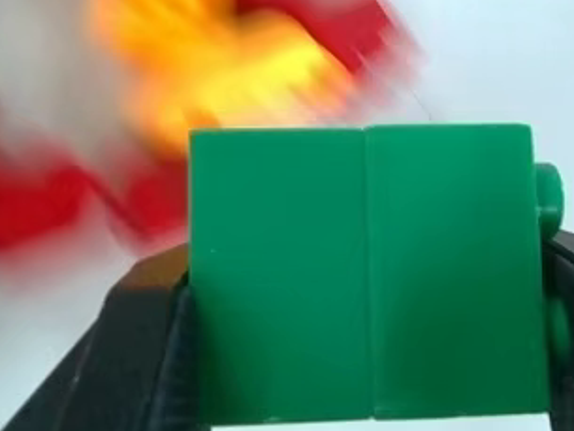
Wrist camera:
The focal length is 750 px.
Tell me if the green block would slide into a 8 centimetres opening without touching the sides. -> yes
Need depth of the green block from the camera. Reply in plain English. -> 8.4 centimetres, roughly.
